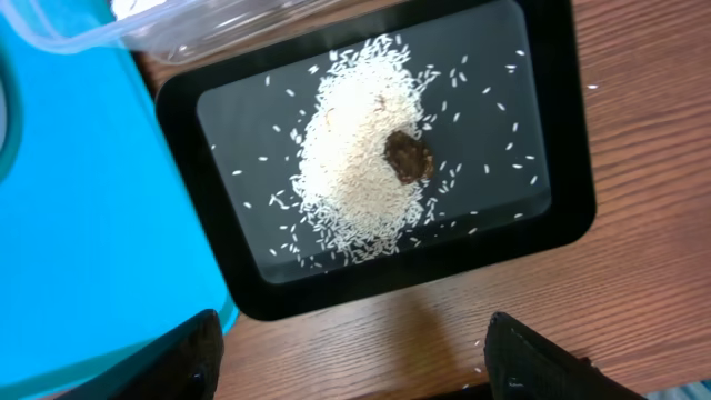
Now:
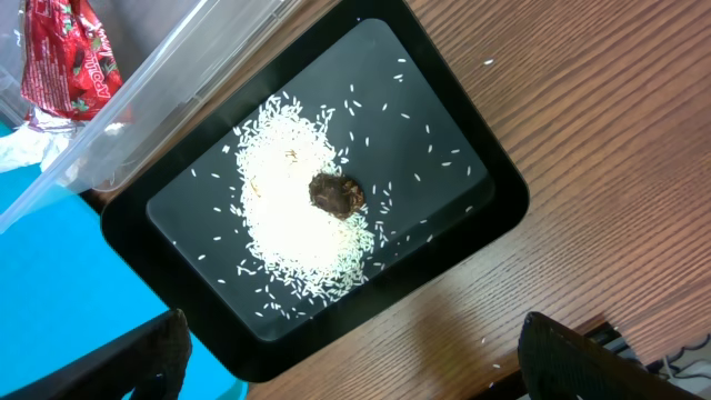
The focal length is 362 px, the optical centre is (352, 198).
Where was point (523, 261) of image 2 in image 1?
[542, 280]
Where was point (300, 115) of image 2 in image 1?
[404, 65]
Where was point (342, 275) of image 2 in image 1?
[376, 239]
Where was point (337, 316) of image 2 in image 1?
[352, 278]
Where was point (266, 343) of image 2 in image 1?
[268, 284]
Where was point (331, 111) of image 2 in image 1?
[435, 74]
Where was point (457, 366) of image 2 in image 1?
[443, 360]
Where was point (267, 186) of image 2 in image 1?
[340, 123]
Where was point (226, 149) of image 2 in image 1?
[313, 69]
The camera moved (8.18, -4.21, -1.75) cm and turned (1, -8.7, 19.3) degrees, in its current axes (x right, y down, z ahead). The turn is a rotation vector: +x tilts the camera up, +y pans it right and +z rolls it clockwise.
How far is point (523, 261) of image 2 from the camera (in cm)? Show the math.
Match in image 1: (542, 280)
Lens distortion: small
Corrected for the turn = (542, 280) rotated by (-1, 8.7, -19.3) degrees = (639, 211)
Parallax in x = 639 − 523 = 116 px
Pixels from centre = 639 − 352 = 287 px
Depth = (focal length × move right − pixels from centre × move ahead) ÷ parallax = (362 × 8.18 − 287 × (-1.75)) ÷ 116 = (2961.16 − (-502.25)) ÷ 116 = 3463.41 ÷ 116 = 29.9 cm
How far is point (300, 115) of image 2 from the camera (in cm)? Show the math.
Match in image 1: (404, 65)
Lens distortion: small
Corrected for the turn = (404, 65) rotated by (-1, 8.7, -19.3) degrees = (413, 50)
Parallax in x = 413 − 300 = 113 px
Pixels from centre = 413 − 352 = 61 px
Depth = (focal length × move right − pixels from centre × move ahead) ÷ parallax = (362 × 8.18 − 61 × (-1.75)) ÷ 113 = (2961.16 − (-106.75)) ÷ 113 = 3067.91 ÷ 113 = 27.1 cm
